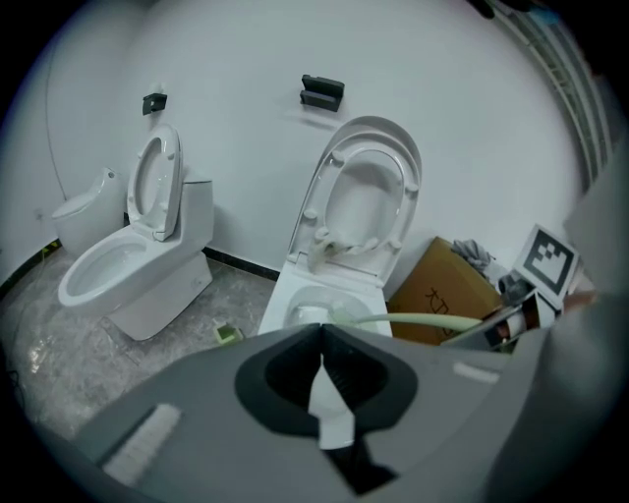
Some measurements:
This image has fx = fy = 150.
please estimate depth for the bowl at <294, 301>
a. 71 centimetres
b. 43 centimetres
b. 43 centimetres
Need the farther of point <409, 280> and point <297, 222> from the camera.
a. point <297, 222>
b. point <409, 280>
b. point <409, 280>
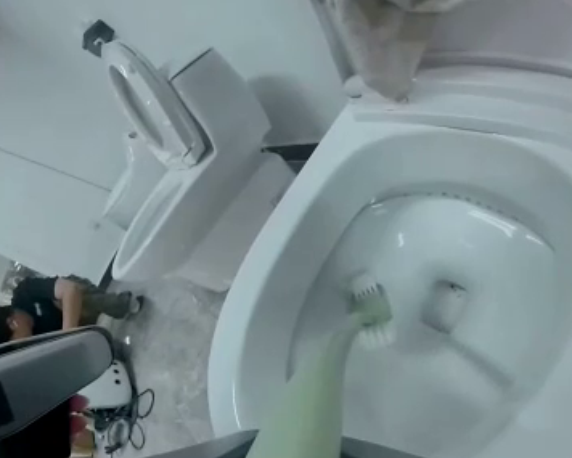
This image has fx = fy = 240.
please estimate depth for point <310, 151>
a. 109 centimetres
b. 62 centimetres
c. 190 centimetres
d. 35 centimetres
a. 109 centimetres
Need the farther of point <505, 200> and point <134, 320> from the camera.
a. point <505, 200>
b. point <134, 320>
b. point <134, 320>
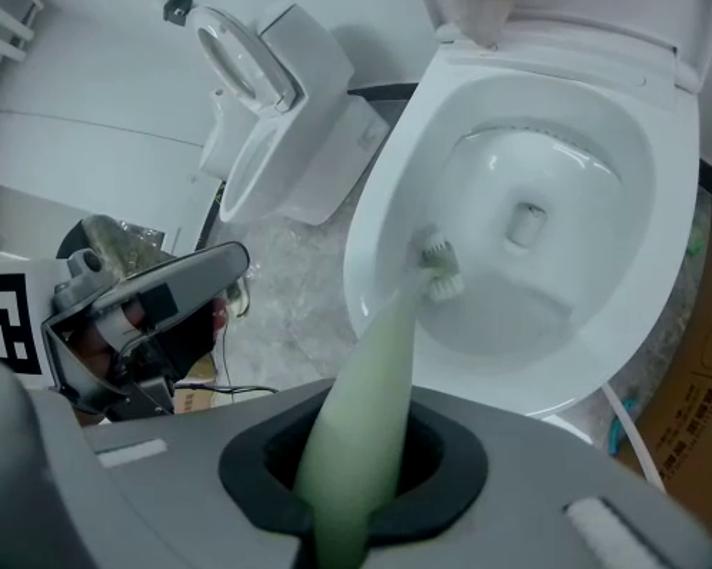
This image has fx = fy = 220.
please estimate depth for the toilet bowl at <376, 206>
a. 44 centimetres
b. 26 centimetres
b. 26 centimetres
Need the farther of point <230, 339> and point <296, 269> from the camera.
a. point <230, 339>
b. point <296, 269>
a. point <230, 339>
